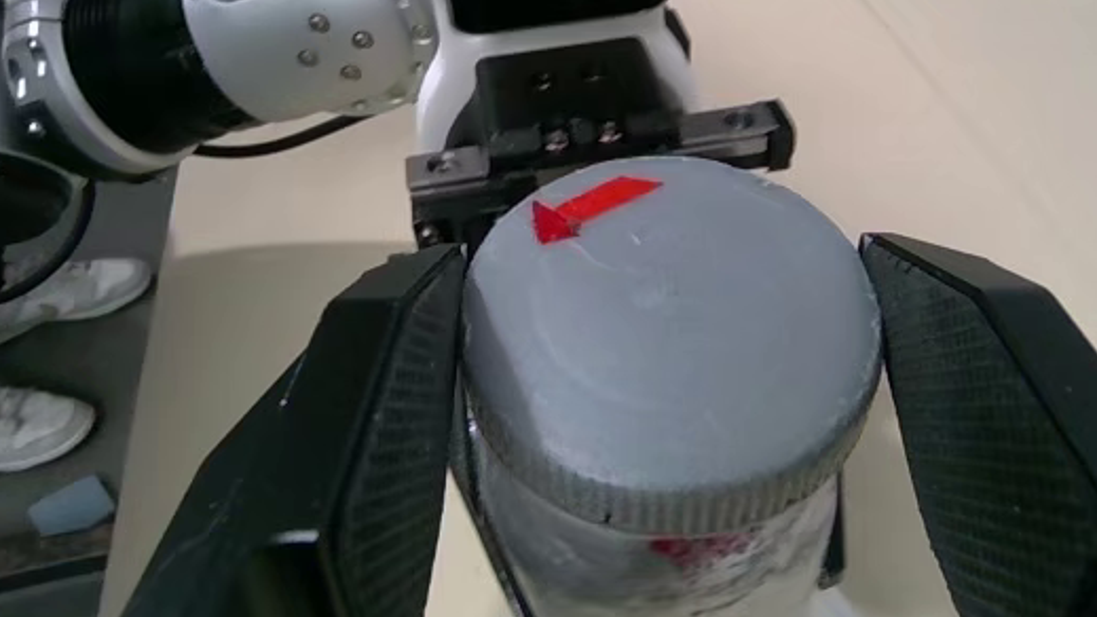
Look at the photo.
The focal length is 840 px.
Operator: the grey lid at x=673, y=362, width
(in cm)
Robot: 5 centimetres.
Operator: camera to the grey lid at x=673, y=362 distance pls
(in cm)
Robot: 9 centimetres.
